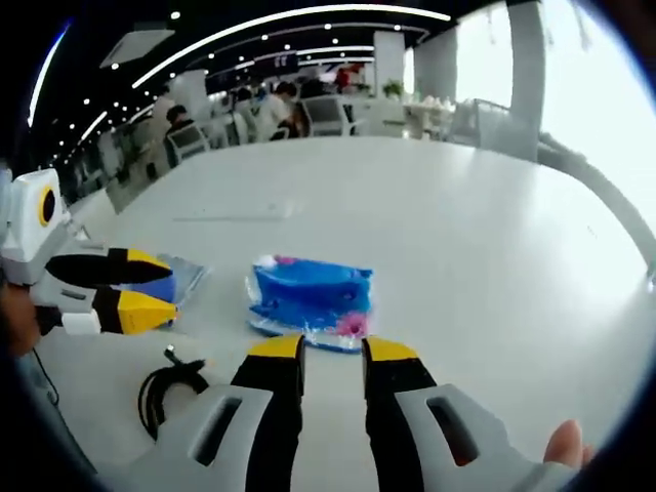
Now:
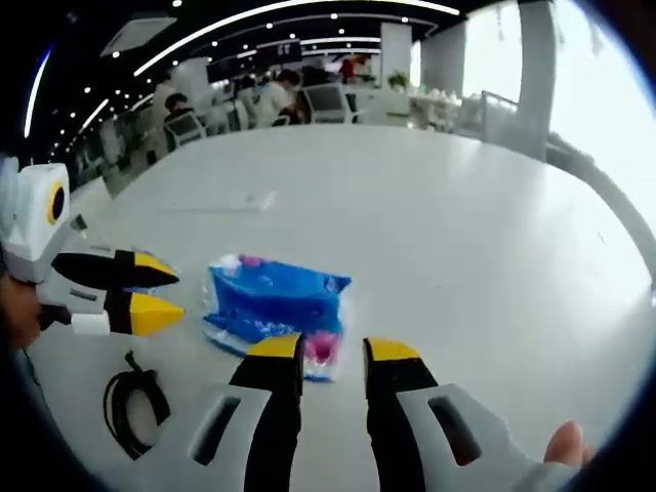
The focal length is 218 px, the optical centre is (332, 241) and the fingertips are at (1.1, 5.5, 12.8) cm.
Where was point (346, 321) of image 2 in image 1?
[375, 301]
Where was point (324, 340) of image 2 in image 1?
[356, 318]
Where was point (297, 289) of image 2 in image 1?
[331, 278]
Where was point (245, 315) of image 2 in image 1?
[286, 303]
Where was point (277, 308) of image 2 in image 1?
[314, 294]
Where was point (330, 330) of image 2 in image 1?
[361, 310]
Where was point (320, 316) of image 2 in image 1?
[352, 299]
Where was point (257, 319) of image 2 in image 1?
[297, 306]
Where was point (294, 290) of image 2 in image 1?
[328, 279]
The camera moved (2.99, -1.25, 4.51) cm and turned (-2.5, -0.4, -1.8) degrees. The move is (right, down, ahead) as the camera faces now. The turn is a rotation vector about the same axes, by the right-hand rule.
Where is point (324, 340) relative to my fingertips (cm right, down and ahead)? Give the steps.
Same point in image 1: (356, 318)
Lens distortion: too large to triangulate
Estimated depth ~ 17.0 cm
Right of the camera ~ -0.7 cm
Down from the camera ~ 8.4 cm
Offset = (right, down, depth) - fingertips = (-0.7, 8.4, 17.0) - (1.1, 5.5, 12.8) = (-1.8, 2.9, 4.2) cm
Between the fingers? no
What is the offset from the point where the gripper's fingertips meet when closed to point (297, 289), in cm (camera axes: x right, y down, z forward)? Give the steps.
Same point in image 1: (331, 278)
Lens distortion: small
Without the rotation = (331, 278) rotated by (2.5, 0.4, 1.8) degrees = (332, 268)
Disparity in x = 332 - 297 = 35 px
Pixels from centre = 332 - 332 = 0 px
Depth = (focal length * move right - pixels from centre * move ahead) / disparity = (218 * 2.99 - 0 * 4.51) / 35 = (651.82 - 0) / 35 = 651.82 / 35 = 18.6 cm
Right of the camera = (x - centre x) * depth / focal length = (297 - 332) * 18.6 / 218 = -3.0 cm
Down from the camera = (y - centre y) * depth / focal length = (289 - 241) * 18.6 / 218 = 4.1 cm
Offset = (right, down, depth) - fingertips = (-3.0, 4.1, 18.6) - (1.1, 5.5, 12.8) = (-4.1, -1.4, 5.8) cm
Between the fingers? no
